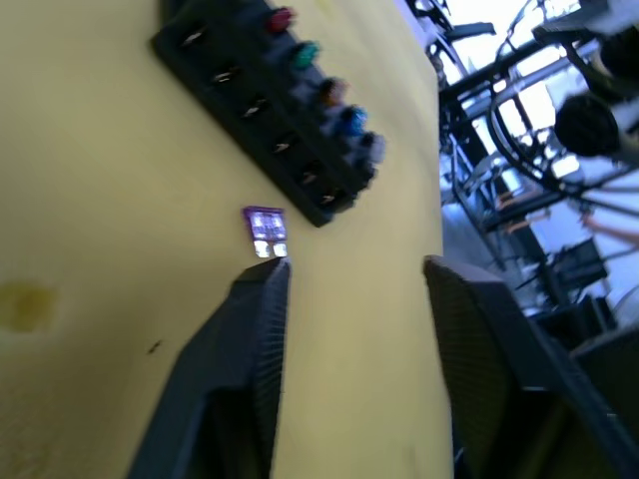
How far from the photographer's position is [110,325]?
9.3 centimetres

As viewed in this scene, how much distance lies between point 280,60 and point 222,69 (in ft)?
0.07

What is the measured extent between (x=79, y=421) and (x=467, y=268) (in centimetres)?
8.8

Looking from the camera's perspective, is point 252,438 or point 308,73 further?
point 308,73

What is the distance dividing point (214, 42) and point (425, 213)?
203mm

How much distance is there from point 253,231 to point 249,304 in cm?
7.6

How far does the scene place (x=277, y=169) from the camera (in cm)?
16.2

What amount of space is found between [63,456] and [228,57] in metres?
0.13

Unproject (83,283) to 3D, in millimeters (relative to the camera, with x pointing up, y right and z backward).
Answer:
(-12, -56, -93)

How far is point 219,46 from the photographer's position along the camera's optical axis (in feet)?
0.46

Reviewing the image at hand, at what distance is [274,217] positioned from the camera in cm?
16.0

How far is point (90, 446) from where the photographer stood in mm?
80

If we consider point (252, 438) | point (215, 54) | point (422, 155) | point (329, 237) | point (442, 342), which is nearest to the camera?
point (252, 438)

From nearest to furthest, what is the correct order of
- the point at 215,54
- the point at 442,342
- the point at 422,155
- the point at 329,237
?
1. the point at 442,342
2. the point at 215,54
3. the point at 329,237
4. the point at 422,155

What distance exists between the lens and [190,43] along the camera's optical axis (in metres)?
0.14

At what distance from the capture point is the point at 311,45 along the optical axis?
15.5 centimetres

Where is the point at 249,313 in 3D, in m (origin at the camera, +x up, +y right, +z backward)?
(-0.014, -0.012, -0.070)

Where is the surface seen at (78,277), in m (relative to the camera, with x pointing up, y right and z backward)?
(-0.010, -0.057, -0.093)

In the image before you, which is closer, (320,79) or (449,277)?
(449,277)

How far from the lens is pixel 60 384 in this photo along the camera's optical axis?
81mm

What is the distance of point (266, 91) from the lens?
14.8cm

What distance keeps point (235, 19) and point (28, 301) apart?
0.11 meters
